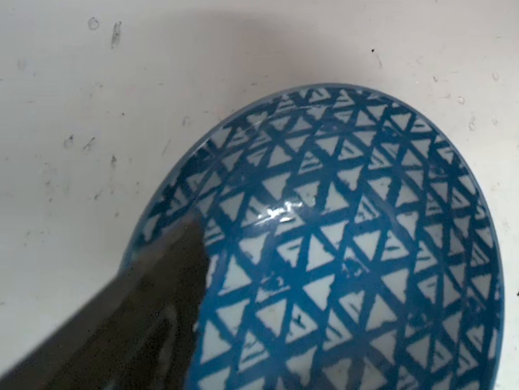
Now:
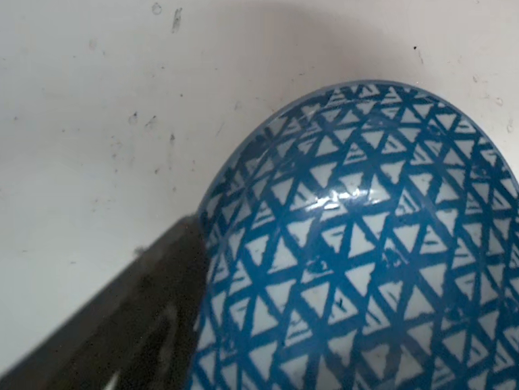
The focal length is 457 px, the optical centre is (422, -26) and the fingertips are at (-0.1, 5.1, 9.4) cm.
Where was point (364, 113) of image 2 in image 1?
[316, 118]
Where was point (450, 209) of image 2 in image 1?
[410, 211]
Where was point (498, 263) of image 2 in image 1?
[459, 262]
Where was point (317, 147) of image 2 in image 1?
[268, 157]
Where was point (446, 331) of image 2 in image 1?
[410, 338]
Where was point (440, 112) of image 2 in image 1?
[395, 112]
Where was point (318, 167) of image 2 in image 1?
[270, 178]
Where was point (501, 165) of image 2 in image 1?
[458, 162]
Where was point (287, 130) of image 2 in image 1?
[233, 141]
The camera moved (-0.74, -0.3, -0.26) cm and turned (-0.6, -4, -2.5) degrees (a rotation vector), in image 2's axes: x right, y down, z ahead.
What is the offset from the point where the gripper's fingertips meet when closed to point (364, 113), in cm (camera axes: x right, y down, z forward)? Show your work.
Match in image 1: (316, 118)
Lens distortion: small
Corrected for the turn = (316, 118) rotated by (0.6, 4, 2.5) degrees = (343, 107)
Disparity in x = 343 - 364 = -21 px
Pixels from centre = 343 - 422 = -79 px
Depth = (focal length * move right - pixels from centre * move ahead) / disparity = (457 * (-0.74) - (-79) * (-0.26)) / (-21) = (-338.18 - 20.54) / (-21) = -358.72 / (-21) = 17.1 cm
Right of the camera: about -2.2 cm
Down from the camera: about 4.8 cm
From the fingertips = (right, down, depth) - fingertips = (-2.2, 4.8, 17.1) - (-0.1, 5.1, 9.4) = (-2.1, -0.3, 7.7) cm
Between the fingers? no
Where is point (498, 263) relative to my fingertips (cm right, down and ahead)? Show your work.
Match in image 1: (459, 262)
Lens distortion: small
Corrected for the turn = (459, 262) rotated by (0.6, 4, 2.5) degrees = (478, 259)
Disparity in x = 478 - 498 = -20 px
Pixels from centre = 478 - 422 = 56 px
Depth = (focal length * move right - pixels from centre * move ahead) / disparity = (457 * (-0.74) - 56 * (-0.26)) / (-20) = (-338.18 - (-14.56)) / (-20) = -323.62 / (-20) = 16.2 cm
Right of the camera: about 2.7 cm
Down from the camera: about 9.6 cm
From the fingertips = (right, down, depth) - fingertips = (2.7, 9.6, 16.2) - (-0.1, 5.1, 9.4) = (2.8, 4.5, 6.8) cm
Between the fingers? no
